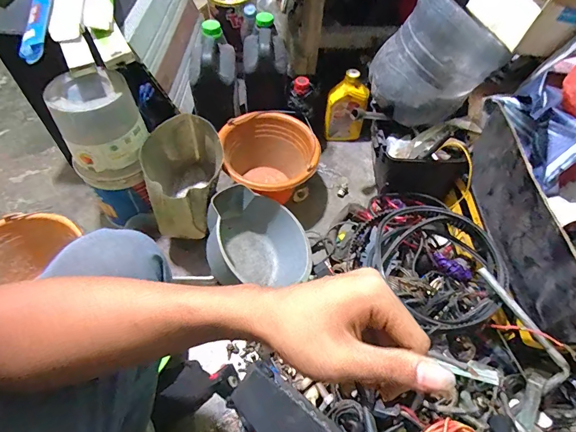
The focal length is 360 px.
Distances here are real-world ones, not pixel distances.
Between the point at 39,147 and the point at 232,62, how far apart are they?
2.077 feet

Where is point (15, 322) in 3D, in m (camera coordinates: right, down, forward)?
(-0.202, 0.079, 0.266)

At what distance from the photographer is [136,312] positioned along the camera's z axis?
271mm

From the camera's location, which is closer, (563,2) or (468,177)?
(563,2)

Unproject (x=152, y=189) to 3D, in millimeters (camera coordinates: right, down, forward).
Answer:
(-270, -53, 716)

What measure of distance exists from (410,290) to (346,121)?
1.885 ft

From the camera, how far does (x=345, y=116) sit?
3.501ft

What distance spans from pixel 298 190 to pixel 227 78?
344 millimetres

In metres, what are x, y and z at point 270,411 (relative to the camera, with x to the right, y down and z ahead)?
(-0.011, 0.124, 0.229)

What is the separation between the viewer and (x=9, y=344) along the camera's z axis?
264 mm

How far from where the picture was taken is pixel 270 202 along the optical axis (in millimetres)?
841

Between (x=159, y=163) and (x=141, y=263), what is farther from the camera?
(x=159, y=163)

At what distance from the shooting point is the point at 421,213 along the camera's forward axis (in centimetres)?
81.5

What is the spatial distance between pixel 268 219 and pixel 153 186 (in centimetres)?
27.8

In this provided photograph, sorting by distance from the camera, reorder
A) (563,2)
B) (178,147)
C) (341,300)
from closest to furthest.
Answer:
1. (341,300)
2. (563,2)
3. (178,147)

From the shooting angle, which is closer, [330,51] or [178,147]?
[178,147]

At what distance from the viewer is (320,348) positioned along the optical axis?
0.229 metres

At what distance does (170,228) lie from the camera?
754 mm

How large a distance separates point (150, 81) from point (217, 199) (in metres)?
0.321

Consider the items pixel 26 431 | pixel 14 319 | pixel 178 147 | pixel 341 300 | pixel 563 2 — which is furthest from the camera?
pixel 178 147

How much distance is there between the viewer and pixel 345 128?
1095 millimetres

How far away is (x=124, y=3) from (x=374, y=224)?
0.811m

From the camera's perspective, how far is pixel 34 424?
1.110 ft
